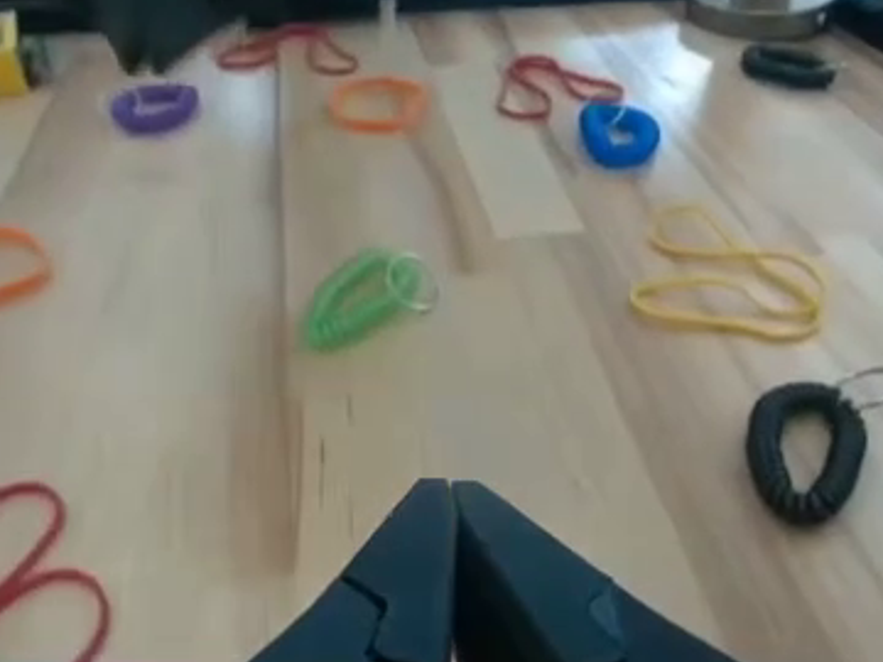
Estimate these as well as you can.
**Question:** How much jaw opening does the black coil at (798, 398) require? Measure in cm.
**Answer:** About 3.5 cm

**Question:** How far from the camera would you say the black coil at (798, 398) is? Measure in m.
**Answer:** About 0.260 m

